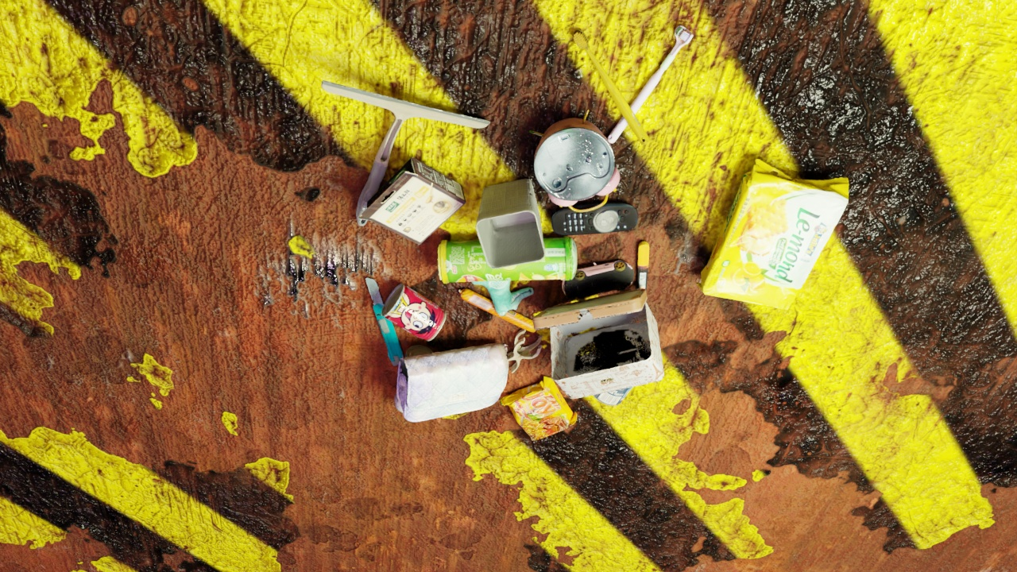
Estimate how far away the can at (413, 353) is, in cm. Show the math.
Edges: (426, 345), (396, 408)
True size ≈ 13.0 cm
Apparent size = √((426 - 396)² + (408 - 345)²) = 70 px
Focal length ≈ 730 px
Depth = focal length · true size / apparent size = 730 · 13.0 / 70 = 135.6 cm
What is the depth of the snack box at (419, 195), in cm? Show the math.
Edges: (361, 217), (465, 199)
True size ≈ 16.0 cm
Apparent size = √((465 - 361)² + (217 - 199)²) = 106 px
Depth = focal length · true size / apparent size = 730 · 16.0 / 106 = 110.2 cm
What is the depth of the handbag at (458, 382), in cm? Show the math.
Edges: (396, 392), (509, 373)
True size ≈ 20.4 cm
Apparent size = √((509 - 396)² + (392 - 373)²) = 115 px
Depth = focal length · true size / apparent size = 730 · 20.4 / 115 = 129.5 cm
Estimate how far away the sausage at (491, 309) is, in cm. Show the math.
Edges: (458, 291), (535, 329)
True size ≈ 15.0 cm
Apparent size = √((535 - 458)² + (329 - 291)²) = 86 px
Depth = focal length · true size / apparent size = 730 · 15.0 / 86 = 127.3 cm
